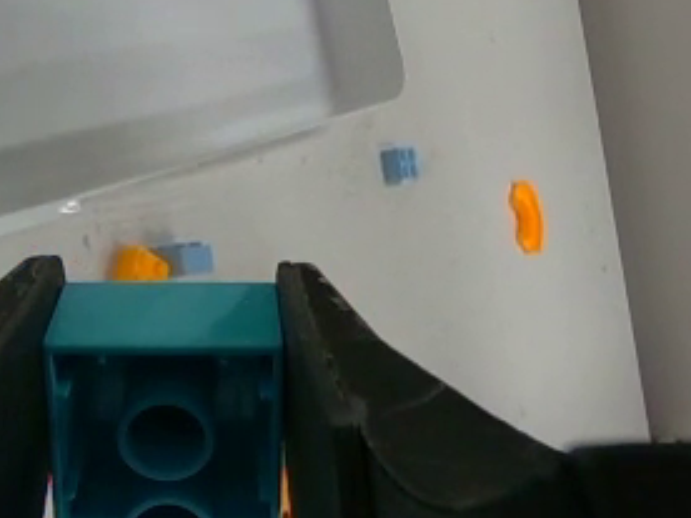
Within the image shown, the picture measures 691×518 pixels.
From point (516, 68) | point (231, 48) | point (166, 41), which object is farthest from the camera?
point (516, 68)

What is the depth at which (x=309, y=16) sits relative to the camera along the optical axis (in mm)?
439

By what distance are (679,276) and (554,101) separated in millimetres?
194

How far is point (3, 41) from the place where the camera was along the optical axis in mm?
289

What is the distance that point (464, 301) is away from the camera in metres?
0.544

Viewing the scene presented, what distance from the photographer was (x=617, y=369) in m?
0.739

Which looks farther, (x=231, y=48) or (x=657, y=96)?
(x=657, y=96)

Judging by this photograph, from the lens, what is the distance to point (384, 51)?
1.429 feet

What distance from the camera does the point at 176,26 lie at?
361 mm

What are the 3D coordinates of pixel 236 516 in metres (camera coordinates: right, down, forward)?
(-0.015, 0.036, 0.138)

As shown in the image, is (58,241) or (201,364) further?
(58,241)

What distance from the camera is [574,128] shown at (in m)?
0.723

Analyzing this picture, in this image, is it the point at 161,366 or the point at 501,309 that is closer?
the point at 161,366

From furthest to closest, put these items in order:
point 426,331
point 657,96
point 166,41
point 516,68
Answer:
point 657,96 > point 516,68 > point 426,331 > point 166,41

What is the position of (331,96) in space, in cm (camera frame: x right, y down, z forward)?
(-0.7, -7.5, 44.8)

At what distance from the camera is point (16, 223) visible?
0.242 meters

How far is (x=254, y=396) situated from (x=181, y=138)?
23.7 cm

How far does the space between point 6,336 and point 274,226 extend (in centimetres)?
29.9

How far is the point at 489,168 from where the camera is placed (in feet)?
1.941

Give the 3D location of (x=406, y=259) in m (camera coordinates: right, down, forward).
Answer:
(0.029, -0.001, 0.497)

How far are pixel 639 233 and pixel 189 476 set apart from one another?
725 mm

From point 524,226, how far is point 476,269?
0.073 m
